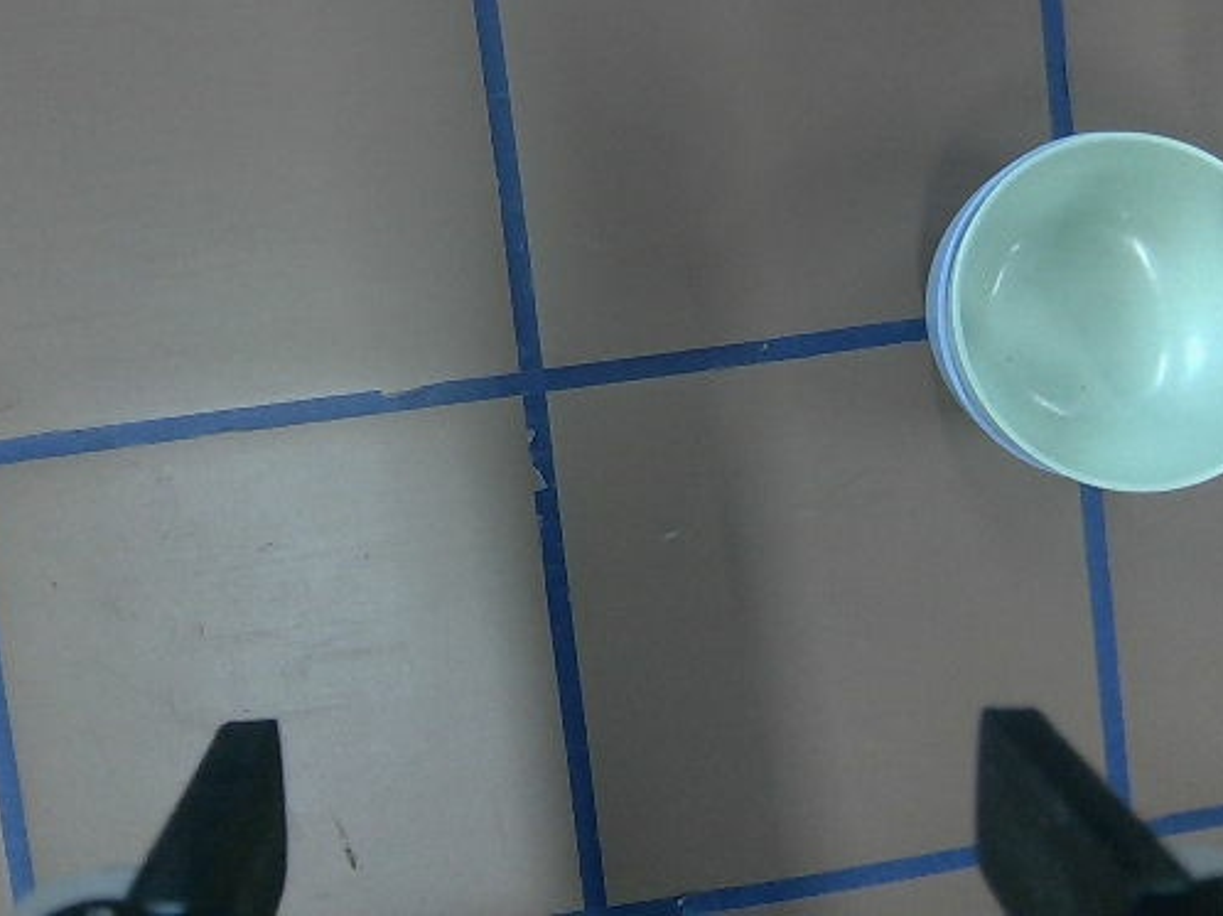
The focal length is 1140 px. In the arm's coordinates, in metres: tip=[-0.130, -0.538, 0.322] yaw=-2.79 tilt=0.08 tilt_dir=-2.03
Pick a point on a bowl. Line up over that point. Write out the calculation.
Bowl: pixel (1113, 327)
Where the gripper would land: (520, 427)
Error right in the picture ≈ 0.252 m
Error up in the picture ≈ 0.041 m
Picture right, in the arm's axes = (cos(yaw), sin(yaw)) = (cos(-2.79), sin(-2.79)) = (-0.939, -0.344)
Picture up, in the arm's axes = (-sin(yaw), cos(yaw)) = (0.344, -0.939)
Move = error right · picture right + error up · picture up = 0.252 · (-0.939, -0.344) + 0.041 · (0.344, -0.939) = (-0.223, -0.125) m
Goal = tip + move = (-0.130, -0.538) + (-0.223, -0.125) = (-0.353, -0.663) m
Distance to move = √((-0.223)² + (-0.125)²) = 0.256 m
Already lined up (within 0.02 m)? 0.256 ≥ 0.02, so no
